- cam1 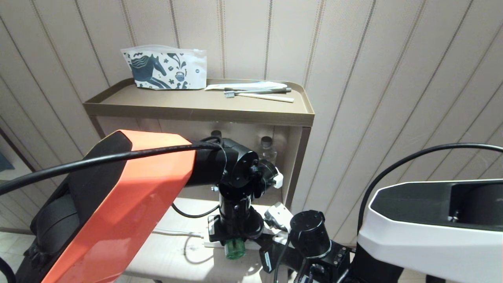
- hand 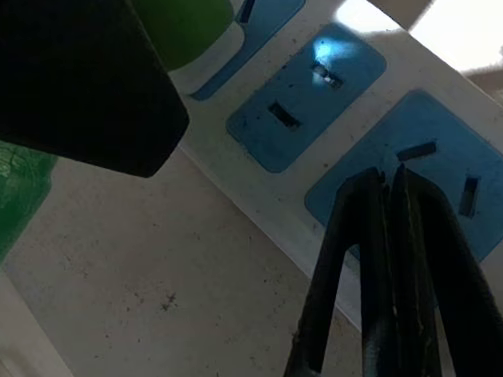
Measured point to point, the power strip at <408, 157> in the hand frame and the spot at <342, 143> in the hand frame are 1.4 cm apart.
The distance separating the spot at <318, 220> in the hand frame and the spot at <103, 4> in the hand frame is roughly 6.6 cm.
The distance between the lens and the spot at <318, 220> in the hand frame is 12.9 cm.
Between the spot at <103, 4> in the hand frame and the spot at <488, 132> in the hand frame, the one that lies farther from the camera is the spot at <488, 132> in the hand frame.
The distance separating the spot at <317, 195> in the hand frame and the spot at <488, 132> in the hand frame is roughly 3.7 cm.
